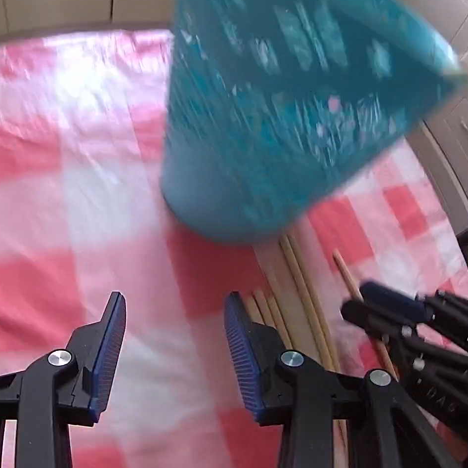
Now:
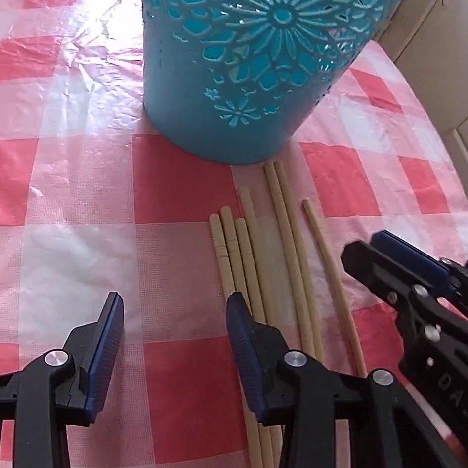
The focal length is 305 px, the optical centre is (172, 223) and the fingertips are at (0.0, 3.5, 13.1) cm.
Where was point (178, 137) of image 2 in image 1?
[202, 226]
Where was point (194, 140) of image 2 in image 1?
[219, 228]
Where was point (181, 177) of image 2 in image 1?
[213, 267]
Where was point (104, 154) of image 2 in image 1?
[139, 256]
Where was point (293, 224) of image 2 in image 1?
[311, 290]
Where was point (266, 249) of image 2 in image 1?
[293, 319]
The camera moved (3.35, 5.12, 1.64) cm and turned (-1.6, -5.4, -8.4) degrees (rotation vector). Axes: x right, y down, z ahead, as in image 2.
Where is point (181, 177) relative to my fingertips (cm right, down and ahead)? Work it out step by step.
Same point in image 1: (213, 267)
Lens distortion: small
Without the rotation = (213, 267) rotated by (1.6, 5.4, 8.4) degrees = (236, 267)
Parallax in y = 267 − 177 = 90 px
Pixels from centre = 267 − 223 = 44 px
Depth = (focal length × move down − pixels from centre × move ahead) ÷ parallax = (305 × 5.12 − 44 × 1.64) ÷ 90 = (1561.6 − 72.16) ÷ 90 = 1489.44 ÷ 90 = 16.5 cm
Right of the camera = (x − centre x) × depth ÷ focal length = (181 − 172) × 16.5 ÷ 305 = 0.5 cm
Down from the camera = (y − centre y) × depth ÷ focal length = (177 − 223) × 16.5 ÷ 305 = -2.5 cm
From the fingertips = (right, down, depth) − fingertips = (0.5, -2.5, 16.5) − (0.0, 3.5, 13.1) = (0.5, -6.0, 3.4) cm
If I closed now, would that point be between the fingertips? no
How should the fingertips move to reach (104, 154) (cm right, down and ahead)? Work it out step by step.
Same point in image 1: (139, 256)
Lens distortion: small
Without the rotation = (139, 256) rotated by (1.6, 5.4, 8.4) degrees = (164, 244)
Parallax in y = 244 − 154 = 90 px
Pixels from centre = 244 − 223 = 21 px
Depth = (focal length × move down − pixels from centre × move ahead) ÷ parallax = (305 × 5.12 − 21 × 1.64) ÷ 90 = (1561.6 − 34.44) ÷ 90 = 1527.16 ÷ 90 = 17.0 cm
Right of the camera = (x − centre x) × depth ÷ focal length = (104 − 172) × 17.0 ÷ 305 = -3.8 cm
Down from the camera = (y − centre y) × depth ÷ focal length = (154 − 223) × 17.0 ÷ 305 = -3.8 cm
From the fingertips = (right, down, depth) − fingertips = (-3.8, -3.8, 17.0) − (0.0, 3.5, 13.1) = (-3.8, -7.3, 3.9) cm
If I closed now, would that point be between the fingertips? no
